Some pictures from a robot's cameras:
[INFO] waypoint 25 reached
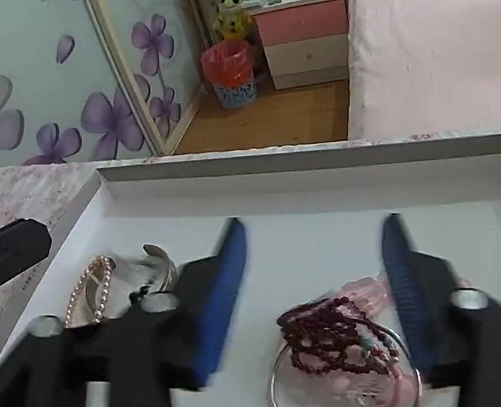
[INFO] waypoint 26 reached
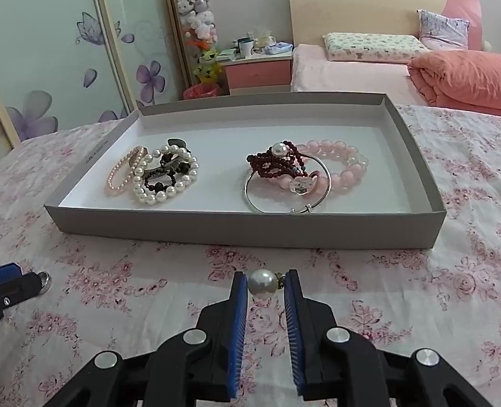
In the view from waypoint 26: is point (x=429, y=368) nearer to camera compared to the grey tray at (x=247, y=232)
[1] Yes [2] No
1

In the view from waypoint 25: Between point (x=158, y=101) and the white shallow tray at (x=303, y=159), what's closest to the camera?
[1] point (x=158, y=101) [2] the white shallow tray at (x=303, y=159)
2

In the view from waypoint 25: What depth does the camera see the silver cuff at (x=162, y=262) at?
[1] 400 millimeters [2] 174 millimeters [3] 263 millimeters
3

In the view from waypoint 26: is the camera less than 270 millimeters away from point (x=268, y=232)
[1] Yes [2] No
1

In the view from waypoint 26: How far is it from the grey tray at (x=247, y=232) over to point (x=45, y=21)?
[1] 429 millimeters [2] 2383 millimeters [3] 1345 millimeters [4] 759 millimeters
3

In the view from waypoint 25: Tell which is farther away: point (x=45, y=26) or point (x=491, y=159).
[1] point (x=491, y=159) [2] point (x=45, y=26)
2

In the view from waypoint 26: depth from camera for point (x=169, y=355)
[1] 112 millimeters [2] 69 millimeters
2

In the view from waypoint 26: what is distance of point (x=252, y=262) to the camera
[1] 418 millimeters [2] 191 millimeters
2

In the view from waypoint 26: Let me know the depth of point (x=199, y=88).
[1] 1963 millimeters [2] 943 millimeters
1

